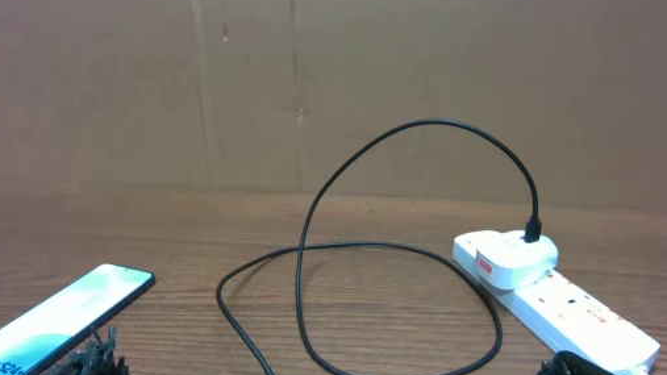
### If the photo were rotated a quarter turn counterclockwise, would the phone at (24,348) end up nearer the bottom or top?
bottom

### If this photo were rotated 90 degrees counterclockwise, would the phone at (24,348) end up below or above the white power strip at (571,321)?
below

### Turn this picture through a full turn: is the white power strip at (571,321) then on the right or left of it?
right

